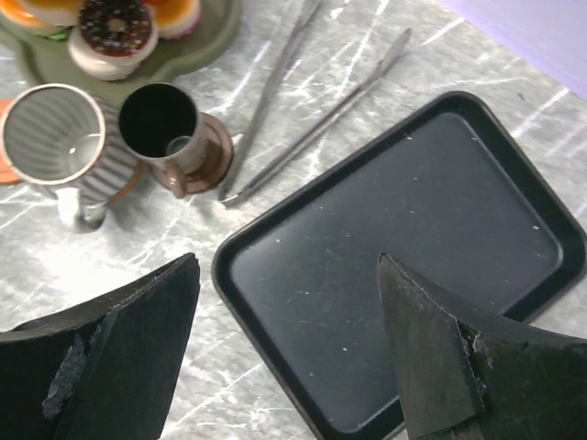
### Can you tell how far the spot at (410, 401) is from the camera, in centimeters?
10.5

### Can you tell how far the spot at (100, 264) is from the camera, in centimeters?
35.9

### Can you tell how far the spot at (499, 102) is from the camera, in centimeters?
41.5

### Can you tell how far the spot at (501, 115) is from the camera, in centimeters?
41.3

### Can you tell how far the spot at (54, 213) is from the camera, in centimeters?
36.4

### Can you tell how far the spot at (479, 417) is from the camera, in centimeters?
6.7

